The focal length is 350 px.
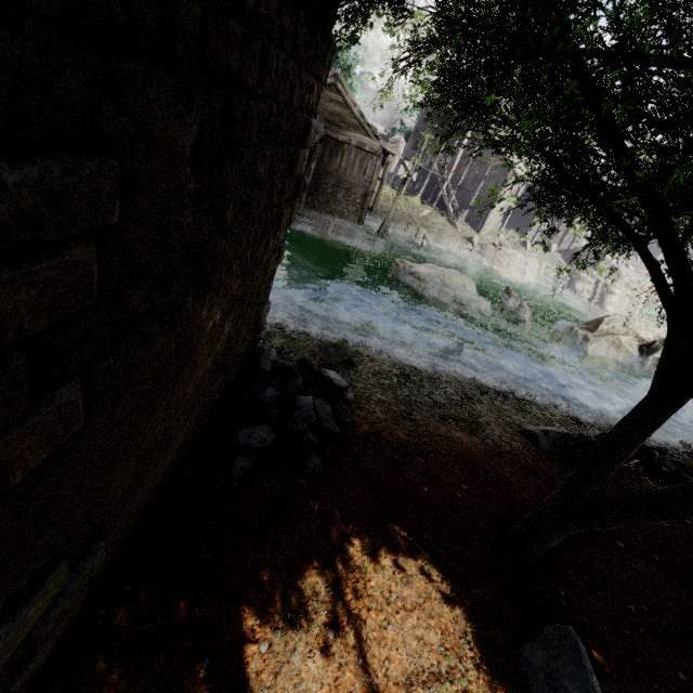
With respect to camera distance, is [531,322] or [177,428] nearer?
[177,428]

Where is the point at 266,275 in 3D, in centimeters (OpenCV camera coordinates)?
(-137, -122, 596)

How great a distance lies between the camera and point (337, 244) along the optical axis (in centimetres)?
2559

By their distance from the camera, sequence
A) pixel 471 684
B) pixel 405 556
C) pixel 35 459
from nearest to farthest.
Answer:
pixel 35 459 → pixel 471 684 → pixel 405 556

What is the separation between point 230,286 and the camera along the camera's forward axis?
170 inches

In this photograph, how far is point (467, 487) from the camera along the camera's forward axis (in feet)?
21.9

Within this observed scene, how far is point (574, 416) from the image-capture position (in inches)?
505

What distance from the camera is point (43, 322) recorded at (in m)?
1.62

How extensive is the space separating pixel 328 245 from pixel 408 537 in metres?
22.2

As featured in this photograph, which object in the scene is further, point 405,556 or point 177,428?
point 405,556

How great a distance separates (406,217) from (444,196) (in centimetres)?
516

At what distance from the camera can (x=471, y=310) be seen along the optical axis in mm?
21109

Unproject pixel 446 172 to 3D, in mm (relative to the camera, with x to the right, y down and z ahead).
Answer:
(11066, -19200, 38281)

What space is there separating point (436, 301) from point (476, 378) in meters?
8.20

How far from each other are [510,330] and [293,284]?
559 inches

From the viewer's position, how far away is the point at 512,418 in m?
10.6

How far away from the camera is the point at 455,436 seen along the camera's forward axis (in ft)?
27.3

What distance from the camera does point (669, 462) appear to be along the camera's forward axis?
1041 cm

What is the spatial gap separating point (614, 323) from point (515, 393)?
1260 cm

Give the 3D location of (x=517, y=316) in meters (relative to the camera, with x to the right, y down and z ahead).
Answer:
(11.44, -2.00, 23.23)

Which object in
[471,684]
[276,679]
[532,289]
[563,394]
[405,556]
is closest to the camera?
[276,679]

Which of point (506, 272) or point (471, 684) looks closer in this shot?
point (471, 684)

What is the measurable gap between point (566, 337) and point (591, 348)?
1471 millimetres
